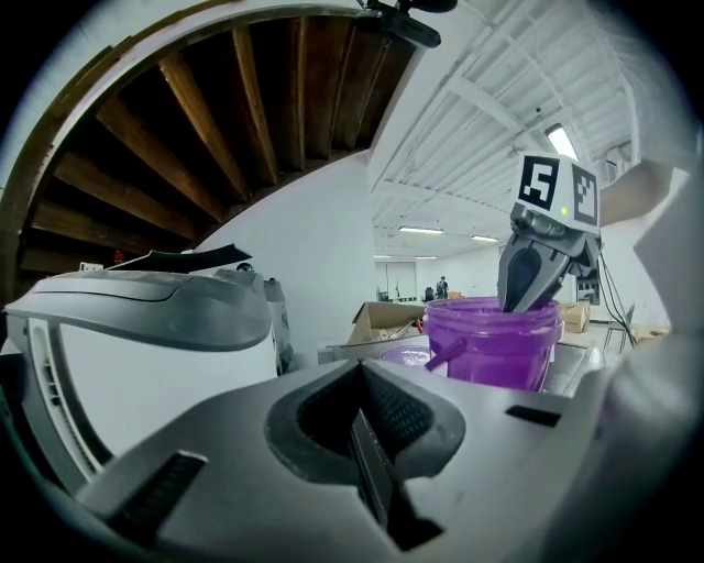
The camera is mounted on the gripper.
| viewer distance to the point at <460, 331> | 13.2 centimeters. |
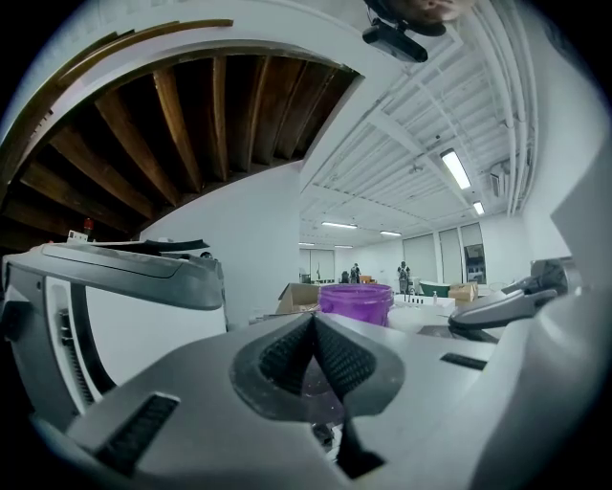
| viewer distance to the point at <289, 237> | 167.3 centimeters. |
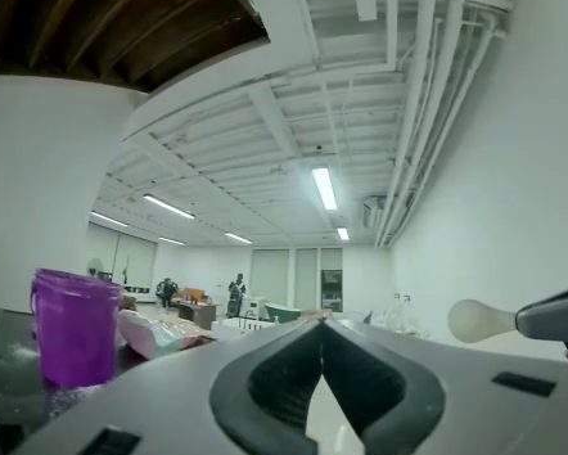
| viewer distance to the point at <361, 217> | 382.2 centimeters. |
